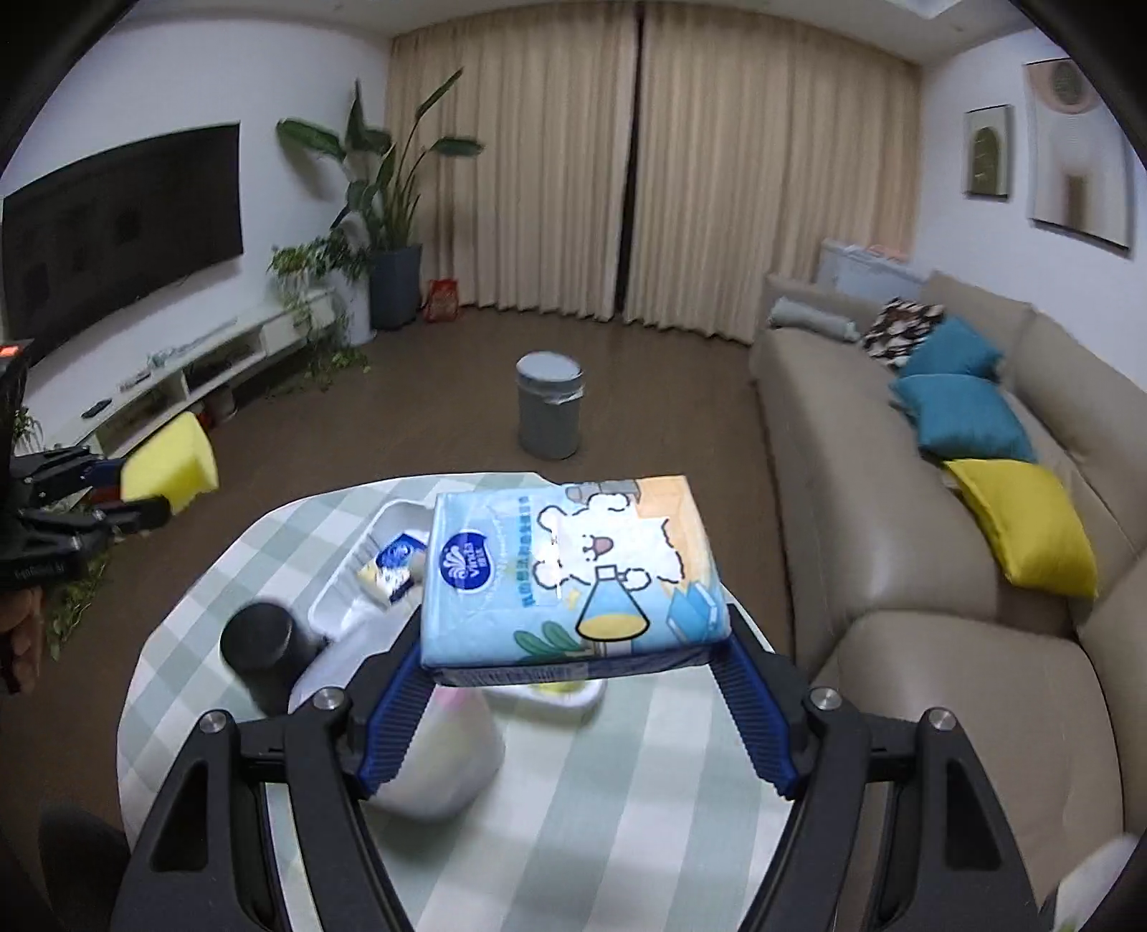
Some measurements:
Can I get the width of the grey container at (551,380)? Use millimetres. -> About 189 millimetres.
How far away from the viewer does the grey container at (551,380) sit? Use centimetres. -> About 124.3 centimetres.
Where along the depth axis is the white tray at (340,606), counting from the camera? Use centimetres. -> About 38.2 centimetres.
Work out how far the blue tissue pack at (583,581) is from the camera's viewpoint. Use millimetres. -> About 102 millimetres.
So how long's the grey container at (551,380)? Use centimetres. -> About 34.7 centimetres.
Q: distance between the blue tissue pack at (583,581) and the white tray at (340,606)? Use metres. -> About 0.375 metres.
